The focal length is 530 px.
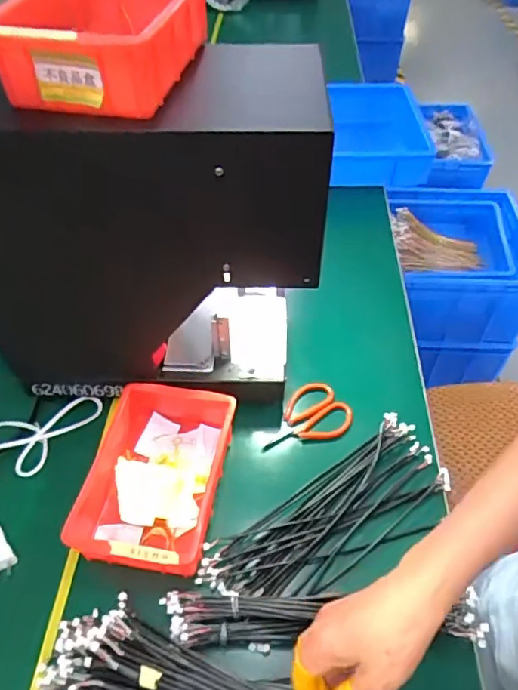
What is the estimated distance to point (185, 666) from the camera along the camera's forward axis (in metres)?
0.443

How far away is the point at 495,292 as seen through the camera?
4.307ft

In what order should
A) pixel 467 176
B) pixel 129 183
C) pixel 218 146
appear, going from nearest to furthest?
pixel 218 146, pixel 129 183, pixel 467 176

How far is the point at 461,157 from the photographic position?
161.4cm

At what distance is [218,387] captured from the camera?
62.5 centimetres

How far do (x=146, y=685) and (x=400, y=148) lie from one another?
1276 millimetres

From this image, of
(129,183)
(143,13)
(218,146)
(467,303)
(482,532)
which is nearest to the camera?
(482,532)

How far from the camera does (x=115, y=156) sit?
0.418 metres

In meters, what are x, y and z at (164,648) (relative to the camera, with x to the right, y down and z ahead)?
(-0.081, 0.263, 0.460)

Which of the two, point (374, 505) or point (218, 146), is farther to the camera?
point (374, 505)

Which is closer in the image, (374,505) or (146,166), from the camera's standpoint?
(146,166)

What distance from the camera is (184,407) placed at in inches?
24.95

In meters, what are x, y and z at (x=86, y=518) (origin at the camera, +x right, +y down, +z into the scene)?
(-0.183, 0.184, 0.564)

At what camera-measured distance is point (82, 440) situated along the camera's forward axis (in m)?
0.657

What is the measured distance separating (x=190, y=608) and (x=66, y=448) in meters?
0.256

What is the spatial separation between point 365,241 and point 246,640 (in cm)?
74.1

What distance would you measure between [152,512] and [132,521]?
0.022m

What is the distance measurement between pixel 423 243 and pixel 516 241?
0.973ft

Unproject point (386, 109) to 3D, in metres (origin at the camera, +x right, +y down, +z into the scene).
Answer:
(0.292, -0.539, 1.221)

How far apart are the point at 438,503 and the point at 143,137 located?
0.473 metres

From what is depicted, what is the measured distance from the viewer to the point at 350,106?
116.3 centimetres

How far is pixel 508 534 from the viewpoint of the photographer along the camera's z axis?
35.7cm

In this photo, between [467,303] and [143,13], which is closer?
[143,13]
